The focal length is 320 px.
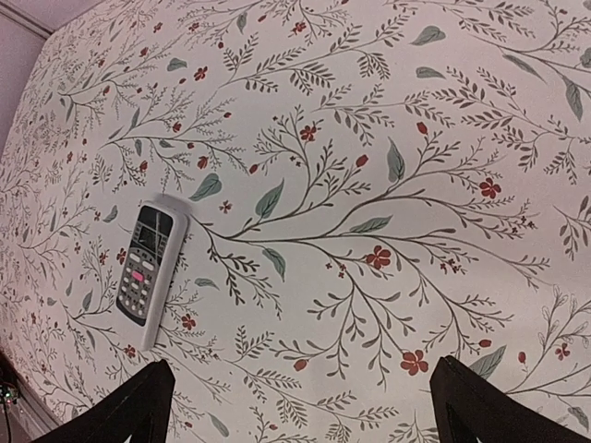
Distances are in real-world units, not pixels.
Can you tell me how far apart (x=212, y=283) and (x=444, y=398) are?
19.6cm

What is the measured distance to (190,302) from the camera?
0.247m

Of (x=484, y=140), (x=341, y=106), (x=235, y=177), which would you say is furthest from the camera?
(x=235, y=177)

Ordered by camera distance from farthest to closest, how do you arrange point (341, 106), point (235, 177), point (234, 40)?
point (234, 40) → point (235, 177) → point (341, 106)

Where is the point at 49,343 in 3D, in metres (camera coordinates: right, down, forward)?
(-0.347, 0.173, 0.322)

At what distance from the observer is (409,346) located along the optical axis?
18.7 cm

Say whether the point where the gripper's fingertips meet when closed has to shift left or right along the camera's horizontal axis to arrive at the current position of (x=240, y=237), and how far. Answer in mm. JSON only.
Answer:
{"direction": "left", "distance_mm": 45}

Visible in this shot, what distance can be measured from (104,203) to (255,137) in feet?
0.638

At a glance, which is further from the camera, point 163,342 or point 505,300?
point 163,342

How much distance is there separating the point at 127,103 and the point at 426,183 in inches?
13.06

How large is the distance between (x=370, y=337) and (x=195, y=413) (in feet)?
0.558

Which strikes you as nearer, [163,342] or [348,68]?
[348,68]

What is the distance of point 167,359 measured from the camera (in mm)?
248

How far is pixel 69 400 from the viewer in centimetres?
29.7

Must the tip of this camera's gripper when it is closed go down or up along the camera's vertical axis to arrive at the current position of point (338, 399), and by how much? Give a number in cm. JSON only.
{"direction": "down", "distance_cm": 7.4}

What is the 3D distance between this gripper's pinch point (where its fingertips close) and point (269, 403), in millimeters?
149

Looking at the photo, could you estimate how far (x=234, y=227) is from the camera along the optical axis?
0.243 metres

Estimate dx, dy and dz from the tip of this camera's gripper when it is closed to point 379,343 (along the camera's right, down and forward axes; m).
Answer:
(0.053, 0.030, 0.101)

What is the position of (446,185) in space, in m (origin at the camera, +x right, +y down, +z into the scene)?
(0.100, -0.023, 0.195)

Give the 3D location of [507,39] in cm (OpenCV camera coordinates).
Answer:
(17.2, -14.8, 18.9)

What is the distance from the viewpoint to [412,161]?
205 millimetres

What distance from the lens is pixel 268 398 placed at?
0.213m

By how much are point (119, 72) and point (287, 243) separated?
1.093ft

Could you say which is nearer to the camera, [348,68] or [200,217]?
[348,68]

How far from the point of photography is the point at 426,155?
20.2cm

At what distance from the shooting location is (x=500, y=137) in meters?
0.185

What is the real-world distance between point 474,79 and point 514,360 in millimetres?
203
